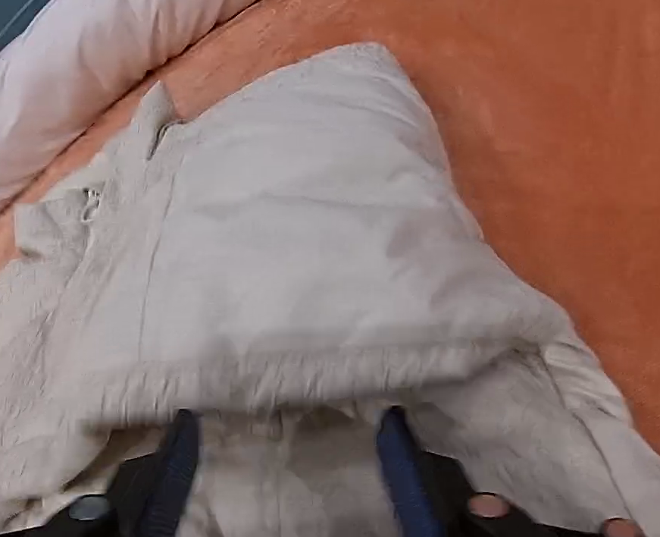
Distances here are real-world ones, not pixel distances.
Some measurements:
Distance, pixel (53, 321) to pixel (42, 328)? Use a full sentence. The distance separating pixel (53, 321) and pixel (42, 328) is roughly 1.8 centimeters.
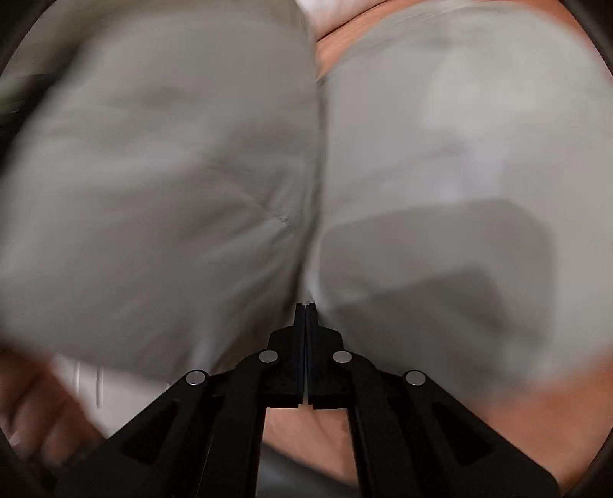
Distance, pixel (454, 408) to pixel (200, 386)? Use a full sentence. The distance separating pixel (454, 408) and pixel (200, 386) is roughly 8.0 centimeters.
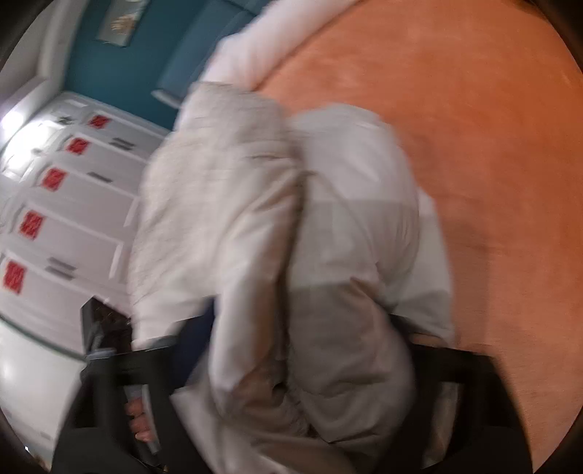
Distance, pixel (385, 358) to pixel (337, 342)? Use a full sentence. The distance separating pixel (385, 358) and pixel (337, 342) is roughly 1.8 centimeters.
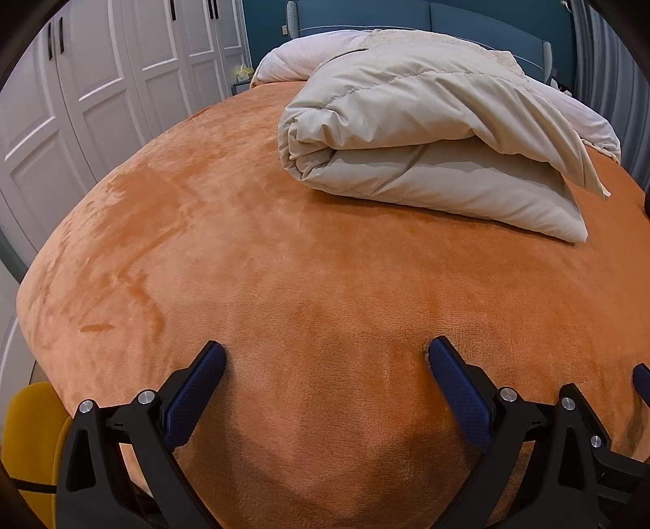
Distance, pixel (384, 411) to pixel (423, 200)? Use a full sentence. The distance separating pixel (384, 411) and pixel (423, 200) is roughly 12.3 centimeters.
